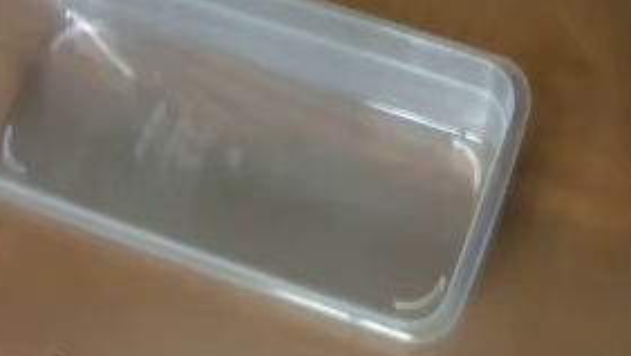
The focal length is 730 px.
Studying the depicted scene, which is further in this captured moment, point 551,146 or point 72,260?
point 72,260

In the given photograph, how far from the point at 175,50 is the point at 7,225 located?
0.459 feet

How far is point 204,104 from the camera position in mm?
456

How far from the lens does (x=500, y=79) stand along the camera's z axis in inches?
12.76

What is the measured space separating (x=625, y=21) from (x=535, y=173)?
0.110m

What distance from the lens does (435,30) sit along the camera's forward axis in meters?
0.435

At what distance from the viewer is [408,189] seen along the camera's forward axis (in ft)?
1.354

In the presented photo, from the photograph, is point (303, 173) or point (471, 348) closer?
point (471, 348)

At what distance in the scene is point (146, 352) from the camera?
1.392 feet

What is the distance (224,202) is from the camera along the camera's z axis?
436mm

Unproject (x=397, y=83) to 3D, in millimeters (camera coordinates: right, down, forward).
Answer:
(46, -51, 396)

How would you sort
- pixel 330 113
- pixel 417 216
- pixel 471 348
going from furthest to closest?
pixel 330 113 > pixel 417 216 > pixel 471 348

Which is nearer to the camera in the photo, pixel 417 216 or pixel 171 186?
pixel 417 216

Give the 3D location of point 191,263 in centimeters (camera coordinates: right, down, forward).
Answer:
(-6.7, 4.8, 43.2)

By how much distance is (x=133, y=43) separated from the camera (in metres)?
0.477

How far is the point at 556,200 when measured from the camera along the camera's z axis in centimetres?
39.2

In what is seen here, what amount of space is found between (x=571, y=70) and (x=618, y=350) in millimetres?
162

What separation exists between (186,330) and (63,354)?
7.0 cm

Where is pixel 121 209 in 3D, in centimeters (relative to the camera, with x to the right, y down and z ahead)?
(-10.8, 1.8, 45.0)

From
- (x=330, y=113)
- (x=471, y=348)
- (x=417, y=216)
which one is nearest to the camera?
(x=471, y=348)

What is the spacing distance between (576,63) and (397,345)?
193 mm

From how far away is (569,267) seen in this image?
38.1 centimetres

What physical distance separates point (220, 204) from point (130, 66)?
0.108m
